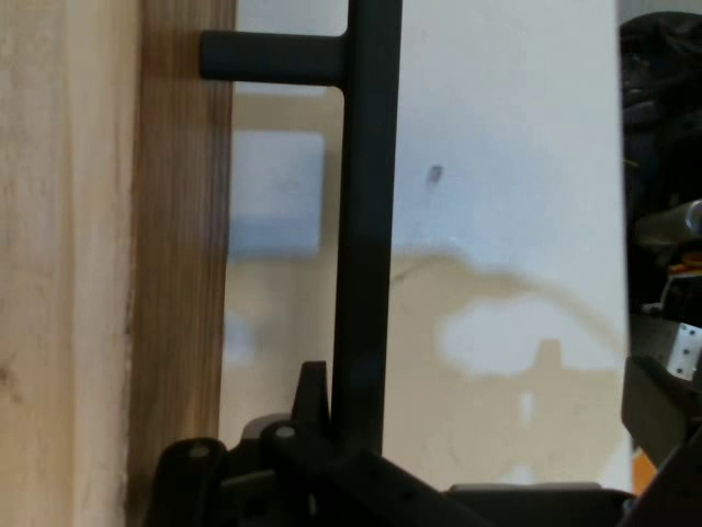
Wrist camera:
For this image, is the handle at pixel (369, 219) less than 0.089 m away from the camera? No
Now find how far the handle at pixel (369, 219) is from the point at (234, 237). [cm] 10.9 cm
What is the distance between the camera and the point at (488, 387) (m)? 0.255 m
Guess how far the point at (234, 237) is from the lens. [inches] 10.1 in
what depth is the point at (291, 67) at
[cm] 16.1 cm
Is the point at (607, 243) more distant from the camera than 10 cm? Yes
